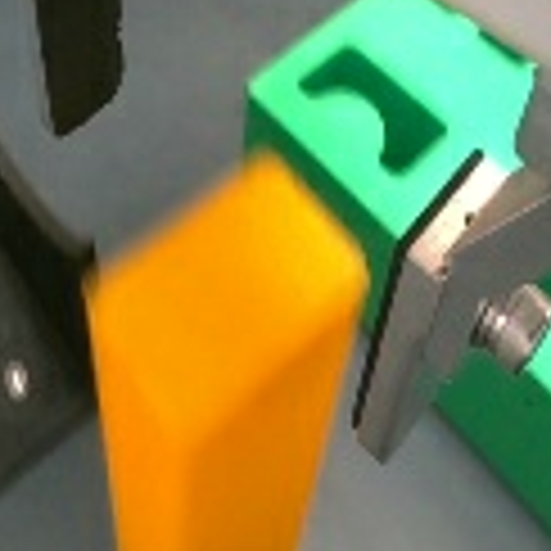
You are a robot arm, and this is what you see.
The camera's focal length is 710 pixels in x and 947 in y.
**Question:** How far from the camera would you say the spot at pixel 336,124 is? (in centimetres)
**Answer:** It's roughly 32.0 centimetres from the lens.

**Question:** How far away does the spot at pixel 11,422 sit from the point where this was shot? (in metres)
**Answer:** That's 0.277 metres.

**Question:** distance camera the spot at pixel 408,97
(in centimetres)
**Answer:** Looks like 33.8 centimetres.

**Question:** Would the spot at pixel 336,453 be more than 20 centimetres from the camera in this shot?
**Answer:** Yes.

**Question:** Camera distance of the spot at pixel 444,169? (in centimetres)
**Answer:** It's roughly 31.2 centimetres from the lens.

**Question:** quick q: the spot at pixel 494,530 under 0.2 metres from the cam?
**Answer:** No.

